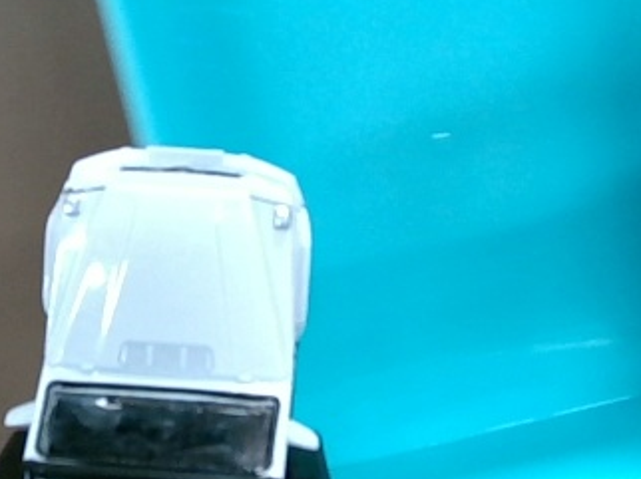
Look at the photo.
estimated depth of the jeep toy at (172, 309): 0.136 m.
farther of the spot at pixel (56, 458) and the spot at pixel (464, 346): The spot at pixel (464, 346).
the spot at pixel (446, 48) to the jeep toy at (172, 309) straight line: 0.246 m.
the spot at pixel (446, 48) compared to the spot at pixel (144, 372), nearer: The spot at pixel (144, 372).
the spot at pixel (255, 255) camera depth: 0.139 m.
